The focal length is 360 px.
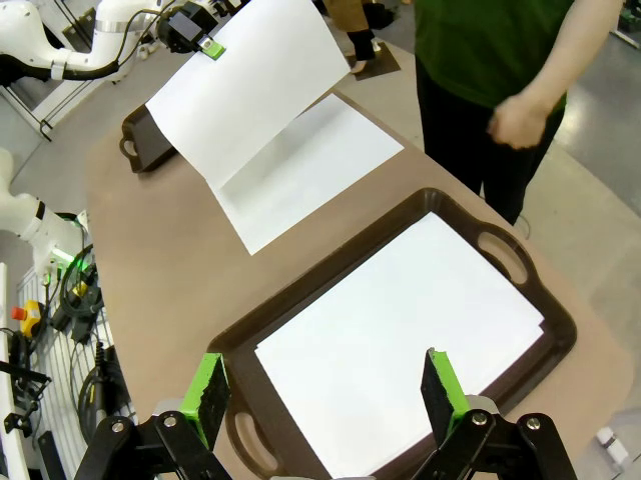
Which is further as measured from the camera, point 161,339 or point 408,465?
point 161,339

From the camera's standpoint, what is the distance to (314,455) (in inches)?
14.59

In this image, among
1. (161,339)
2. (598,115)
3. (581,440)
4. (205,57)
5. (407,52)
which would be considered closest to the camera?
(581,440)

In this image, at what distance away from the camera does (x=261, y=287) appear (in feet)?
1.66

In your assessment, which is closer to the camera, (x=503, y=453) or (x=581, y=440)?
(x=503, y=453)

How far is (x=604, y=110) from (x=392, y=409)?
6.642ft

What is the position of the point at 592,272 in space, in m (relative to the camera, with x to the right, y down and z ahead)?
(1.057, 0.087, 1.136)

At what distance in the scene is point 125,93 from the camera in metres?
3.14

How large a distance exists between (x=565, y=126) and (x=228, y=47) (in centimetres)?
171.5

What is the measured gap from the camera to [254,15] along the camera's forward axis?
0.45 meters

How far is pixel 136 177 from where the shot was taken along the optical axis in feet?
2.40

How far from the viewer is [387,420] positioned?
36.9 cm

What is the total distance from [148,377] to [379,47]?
91.52 inches

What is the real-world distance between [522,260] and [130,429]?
0.43 metres

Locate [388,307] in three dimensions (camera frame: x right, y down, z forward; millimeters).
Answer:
(80, 70, 434)

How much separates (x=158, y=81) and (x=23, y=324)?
298.8cm

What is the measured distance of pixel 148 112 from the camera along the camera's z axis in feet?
2.80

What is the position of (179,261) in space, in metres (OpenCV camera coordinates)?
(-0.238, 0.019, 0.574)

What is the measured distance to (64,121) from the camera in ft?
11.54

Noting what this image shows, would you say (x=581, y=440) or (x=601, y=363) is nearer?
(x=581, y=440)

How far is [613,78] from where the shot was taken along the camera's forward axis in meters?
1.49

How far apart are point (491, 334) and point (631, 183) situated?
5.114 ft

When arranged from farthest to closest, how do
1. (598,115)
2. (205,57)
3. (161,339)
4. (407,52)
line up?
(407,52), (598,115), (161,339), (205,57)
